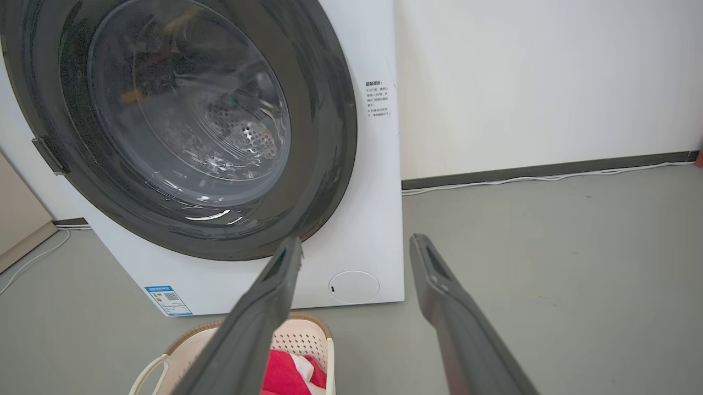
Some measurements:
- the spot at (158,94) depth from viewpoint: 39.0 cm
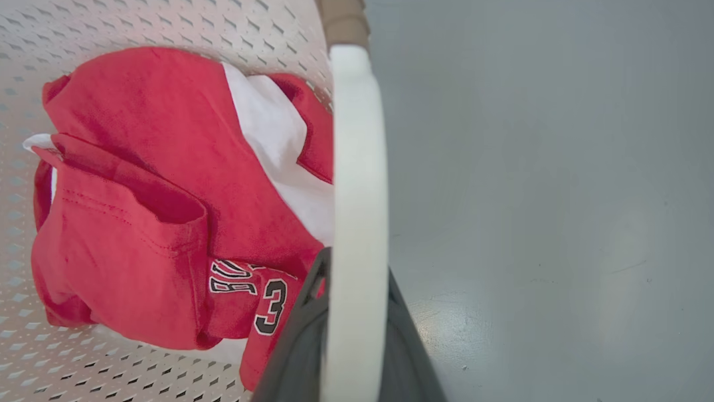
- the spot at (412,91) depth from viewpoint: 42.0 cm
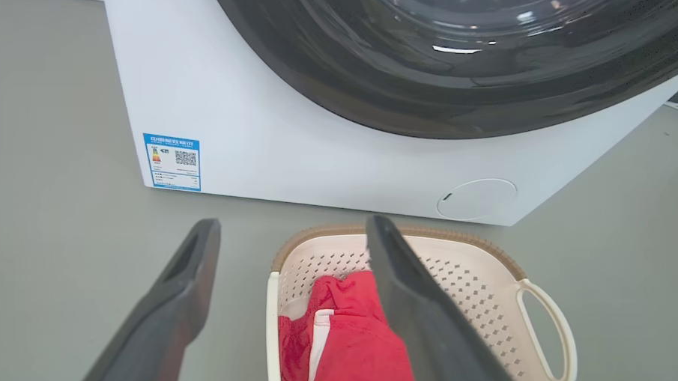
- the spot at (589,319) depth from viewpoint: 58.9 cm
